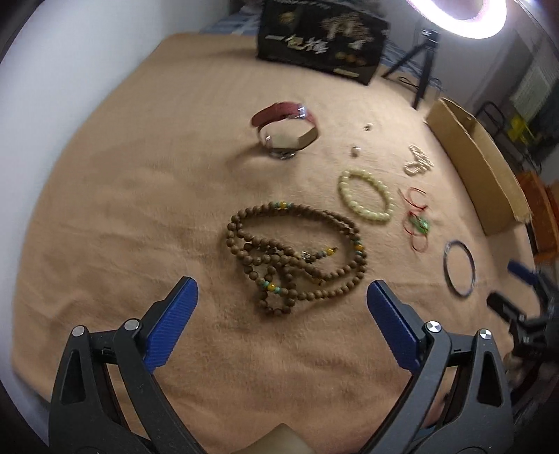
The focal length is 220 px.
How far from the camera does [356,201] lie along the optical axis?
20.2 cm

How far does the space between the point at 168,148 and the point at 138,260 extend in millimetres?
119

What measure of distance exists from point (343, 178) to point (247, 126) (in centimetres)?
12.1

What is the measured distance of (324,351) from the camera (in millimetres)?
139

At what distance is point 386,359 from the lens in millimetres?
138

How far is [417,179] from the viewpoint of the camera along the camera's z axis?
9.19 inches

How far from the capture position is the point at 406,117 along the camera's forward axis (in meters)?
0.311

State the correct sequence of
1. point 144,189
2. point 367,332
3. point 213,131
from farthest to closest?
point 213,131 > point 144,189 > point 367,332

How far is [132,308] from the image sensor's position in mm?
129

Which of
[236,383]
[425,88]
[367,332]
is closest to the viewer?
[236,383]

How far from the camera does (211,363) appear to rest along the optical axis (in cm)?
12.4

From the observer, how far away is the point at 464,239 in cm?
20.5

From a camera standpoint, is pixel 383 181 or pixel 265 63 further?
pixel 265 63

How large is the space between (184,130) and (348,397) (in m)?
0.305

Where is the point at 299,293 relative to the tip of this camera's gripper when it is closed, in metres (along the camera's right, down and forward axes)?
(0.015, 0.020, 0.025)

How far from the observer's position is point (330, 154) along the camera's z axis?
225 millimetres

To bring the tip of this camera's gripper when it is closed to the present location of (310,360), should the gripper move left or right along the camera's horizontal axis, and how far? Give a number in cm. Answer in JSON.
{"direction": "right", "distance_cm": 2.2}

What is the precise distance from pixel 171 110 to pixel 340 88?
27.1cm

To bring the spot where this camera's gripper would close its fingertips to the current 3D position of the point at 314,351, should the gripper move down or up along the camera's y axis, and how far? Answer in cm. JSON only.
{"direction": "down", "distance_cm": 6.3}

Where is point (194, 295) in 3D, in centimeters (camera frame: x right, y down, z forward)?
(-4.7, 4.1, 10.5)

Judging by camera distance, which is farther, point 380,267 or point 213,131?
point 213,131

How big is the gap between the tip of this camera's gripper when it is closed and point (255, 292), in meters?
0.034

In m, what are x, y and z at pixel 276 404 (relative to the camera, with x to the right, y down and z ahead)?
(-0.003, 0.135, 0.115)

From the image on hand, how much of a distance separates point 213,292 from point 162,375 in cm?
8.2

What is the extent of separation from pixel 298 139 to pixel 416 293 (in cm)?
19.8

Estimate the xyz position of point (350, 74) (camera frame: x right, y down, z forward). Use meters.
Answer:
(0.135, -0.282, 0.330)

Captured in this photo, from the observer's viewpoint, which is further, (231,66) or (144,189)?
(231,66)
